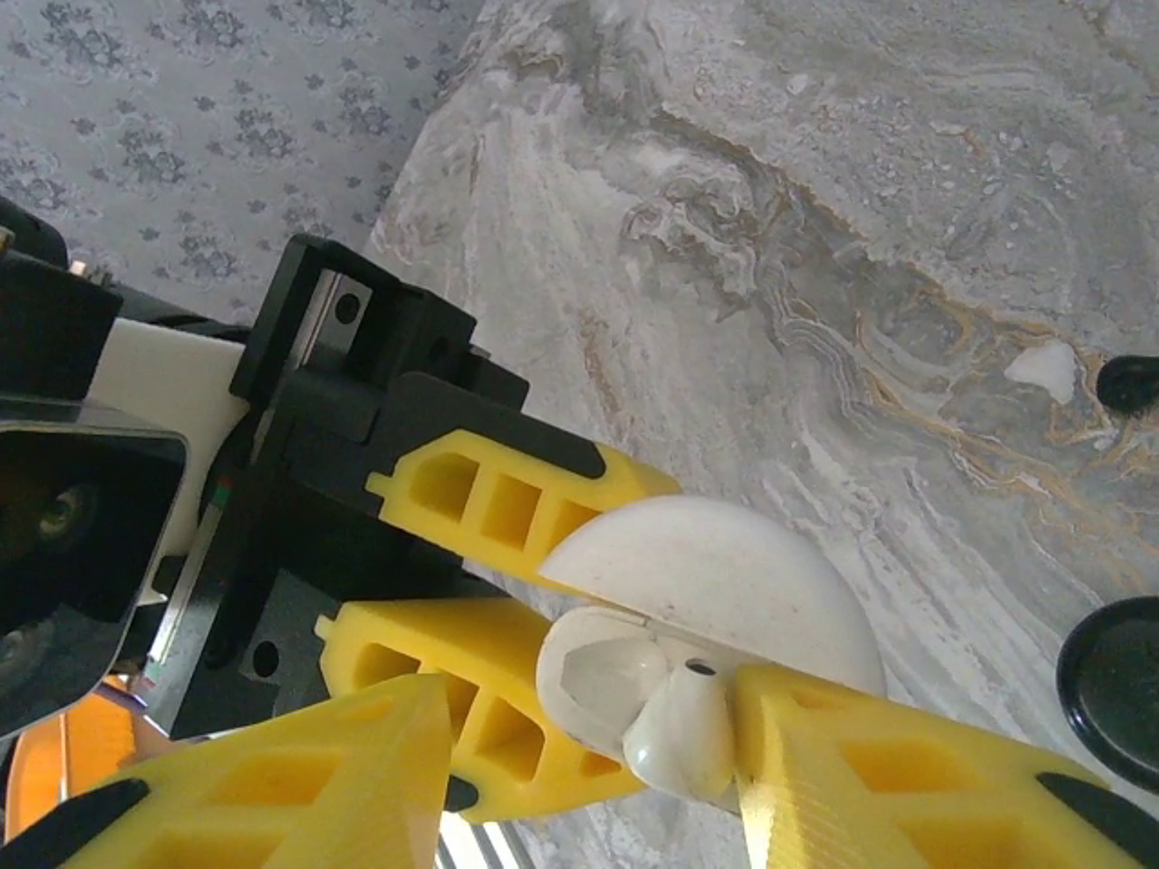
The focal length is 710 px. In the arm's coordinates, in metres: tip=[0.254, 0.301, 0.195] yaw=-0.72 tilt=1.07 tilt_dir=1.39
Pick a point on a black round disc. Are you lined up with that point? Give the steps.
Black round disc: at (1109, 659)
Going straight down, the gripper lands at: (589, 702)
Error right in the picture ≈ 0.036 m
Error up in the picture ≈ 0.013 m
Picture right, in the arm's axes = (cos(yaw), sin(yaw)) = (cos(-0.72), sin(-0.72)) = (0.752, -0.659)
Picture up, in the arm's axes = (-sin(yaw), cos(yaw)) = (0.659, 0.752)
Move = error right × picture right + error up × picture up = 0.036 × (0.752, -0.659) + 0.013 × (0.659, 0.752) = (0.036, -0.014) m
New position = tip + move = (0.254, 0.301) + (0.036, -0.014) = (0.290, 0.287) m
Distance to move = √(0.036² + (-0.014)²) = 0.039 m
Lined up (within 0.02 m)? 0.039 ≥ 0.02, so no
